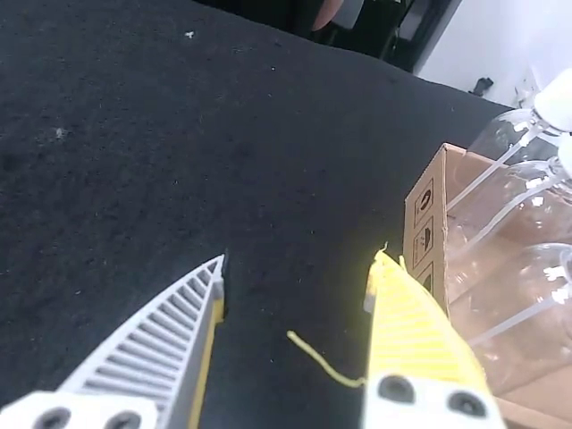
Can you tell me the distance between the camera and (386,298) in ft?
0.37

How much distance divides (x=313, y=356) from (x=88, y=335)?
0.11 metres

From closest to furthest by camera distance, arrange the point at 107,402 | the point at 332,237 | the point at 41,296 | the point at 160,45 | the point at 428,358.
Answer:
the point at 107,402, the point at 428,358, the point at 41,296, the point at 332,237, the point at 160,45

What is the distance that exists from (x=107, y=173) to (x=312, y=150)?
0.15 m

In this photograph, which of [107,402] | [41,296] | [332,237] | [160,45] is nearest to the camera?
[107,402]

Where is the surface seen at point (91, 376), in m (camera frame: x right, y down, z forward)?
(-0.034, 0.031, 0.076)

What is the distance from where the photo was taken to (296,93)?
1.179 feet

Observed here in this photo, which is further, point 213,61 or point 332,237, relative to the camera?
point 213,61

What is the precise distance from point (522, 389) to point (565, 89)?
0.15m

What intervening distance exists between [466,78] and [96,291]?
1.87 m

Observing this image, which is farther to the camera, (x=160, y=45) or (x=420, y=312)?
(x=160, y=45)

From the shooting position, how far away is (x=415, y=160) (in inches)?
13.07

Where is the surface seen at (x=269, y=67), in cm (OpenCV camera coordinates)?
(-0.6, -13.3, 37.9)

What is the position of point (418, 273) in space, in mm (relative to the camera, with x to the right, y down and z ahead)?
(75, 34, 214)

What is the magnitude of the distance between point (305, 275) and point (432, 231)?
73mm

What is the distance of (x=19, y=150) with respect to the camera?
9.79 inches

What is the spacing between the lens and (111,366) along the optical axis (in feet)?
0.26

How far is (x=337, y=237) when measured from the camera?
0.26m

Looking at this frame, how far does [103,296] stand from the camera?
199mm

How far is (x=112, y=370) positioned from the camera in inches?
3.09

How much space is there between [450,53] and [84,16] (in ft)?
5.56

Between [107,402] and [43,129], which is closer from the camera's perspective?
[107,402]

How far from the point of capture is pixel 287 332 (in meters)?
0.21
